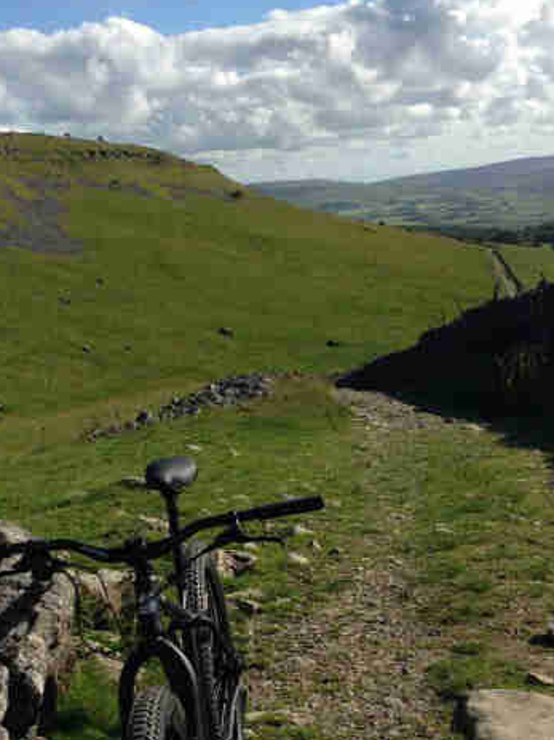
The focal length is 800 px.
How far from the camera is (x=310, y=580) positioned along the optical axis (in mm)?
11632

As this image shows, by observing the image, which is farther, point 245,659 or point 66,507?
point 66,507

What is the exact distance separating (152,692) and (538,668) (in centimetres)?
605

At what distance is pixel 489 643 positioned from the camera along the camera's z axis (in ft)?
30.2

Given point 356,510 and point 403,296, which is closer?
point 356,510

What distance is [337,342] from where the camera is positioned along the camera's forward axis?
60.8 metres

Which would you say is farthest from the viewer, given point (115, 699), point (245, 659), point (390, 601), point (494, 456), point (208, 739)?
point (494, 456)

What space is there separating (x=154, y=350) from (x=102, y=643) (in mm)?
48716

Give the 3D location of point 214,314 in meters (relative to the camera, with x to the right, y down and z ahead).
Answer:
(-5.22, -4.59, 68.82)

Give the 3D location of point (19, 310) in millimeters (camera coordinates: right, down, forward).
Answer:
(-19457, -4350, 62212)

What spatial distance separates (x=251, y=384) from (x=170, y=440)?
27.1 ft

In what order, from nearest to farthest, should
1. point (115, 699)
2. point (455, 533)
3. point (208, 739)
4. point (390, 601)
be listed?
1. point (208, 739)
2. point (115, 699)
3. point (390, 601)
4. point (455, 533)

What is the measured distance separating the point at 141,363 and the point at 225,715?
49.0m

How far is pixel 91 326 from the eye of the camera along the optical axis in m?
61.0

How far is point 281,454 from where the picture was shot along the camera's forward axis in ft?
71.0

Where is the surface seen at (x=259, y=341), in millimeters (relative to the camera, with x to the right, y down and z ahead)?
(-1303, -2072, 61207)

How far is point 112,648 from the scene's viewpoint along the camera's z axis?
857 cm

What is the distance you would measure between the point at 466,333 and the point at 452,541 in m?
24.4

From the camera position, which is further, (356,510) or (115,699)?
(356,510)

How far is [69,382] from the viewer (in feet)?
158

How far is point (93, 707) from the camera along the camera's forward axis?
7.12 metres

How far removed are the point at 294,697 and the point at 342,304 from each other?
2658 inches

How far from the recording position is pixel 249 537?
4602mm
